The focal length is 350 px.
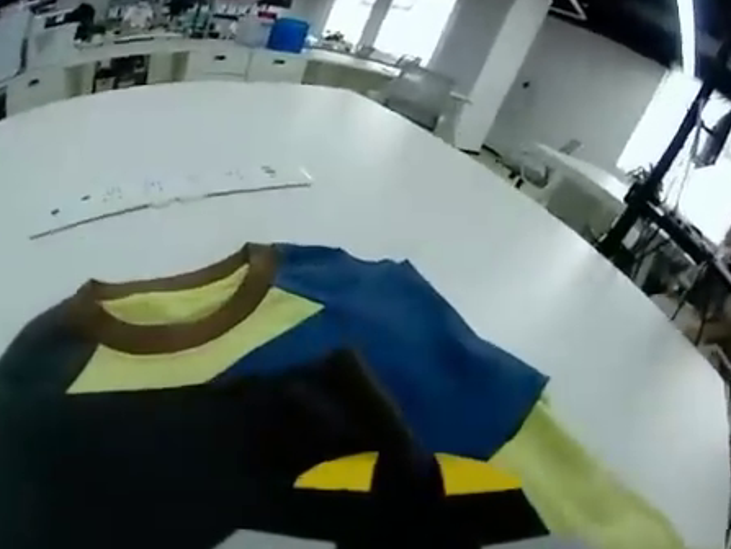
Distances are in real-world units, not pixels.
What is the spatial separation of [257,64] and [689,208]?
168.54 inches

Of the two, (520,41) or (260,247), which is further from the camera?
(520,41)

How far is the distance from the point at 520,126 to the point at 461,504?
4.906 meters

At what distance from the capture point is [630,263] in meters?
1.638

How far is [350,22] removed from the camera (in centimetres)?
464.4

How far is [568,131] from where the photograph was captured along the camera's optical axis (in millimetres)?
3580

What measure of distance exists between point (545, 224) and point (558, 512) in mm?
457

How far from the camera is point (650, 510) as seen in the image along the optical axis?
0.136 metres

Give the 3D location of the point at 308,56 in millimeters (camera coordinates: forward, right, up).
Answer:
(1978, -420, 1473)

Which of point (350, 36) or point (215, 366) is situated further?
point (350, 36)

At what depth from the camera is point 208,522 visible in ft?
0.347

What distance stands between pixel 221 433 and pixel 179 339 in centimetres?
6.0

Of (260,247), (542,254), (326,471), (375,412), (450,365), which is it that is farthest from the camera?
(542,254)

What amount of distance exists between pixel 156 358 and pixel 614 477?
0.293m

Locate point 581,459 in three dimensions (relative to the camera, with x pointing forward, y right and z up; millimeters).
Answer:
(166, 136, -116)

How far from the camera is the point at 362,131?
582 mm

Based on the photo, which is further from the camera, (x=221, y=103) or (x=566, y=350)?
(x=221, y=103)

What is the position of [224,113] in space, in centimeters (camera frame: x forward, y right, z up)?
(50.0, -23.8, 27.1)

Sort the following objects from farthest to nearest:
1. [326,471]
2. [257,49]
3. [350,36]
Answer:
1. [350,36]
2. [257,49]
3. [326,471]

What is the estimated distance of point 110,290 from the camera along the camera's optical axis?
17.4cm

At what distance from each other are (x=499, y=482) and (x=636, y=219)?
800 millimetres

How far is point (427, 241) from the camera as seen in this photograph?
0.330 meters

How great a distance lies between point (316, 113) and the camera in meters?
0.607
